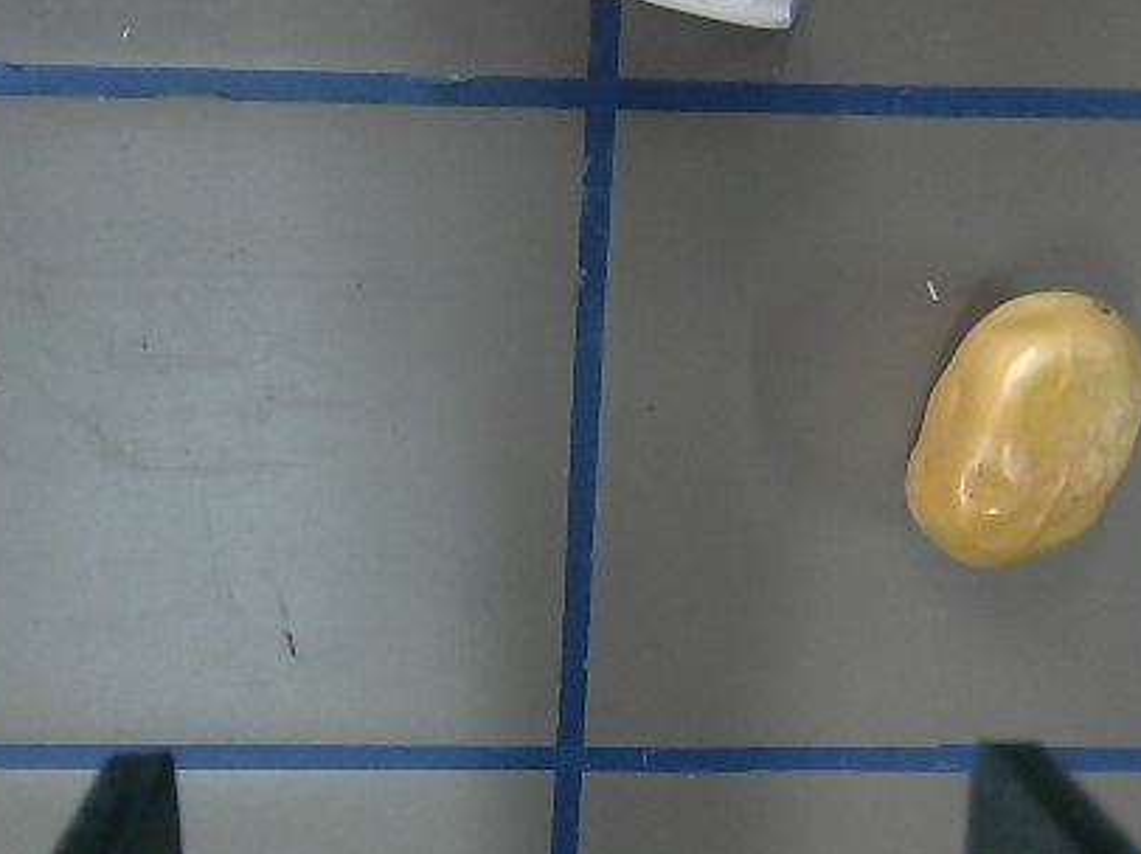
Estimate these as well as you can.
| the golden-brown bread roll width (real) (mm) | 63 |
| the golden-brown bread roll longest dimension (mm) | 92 |
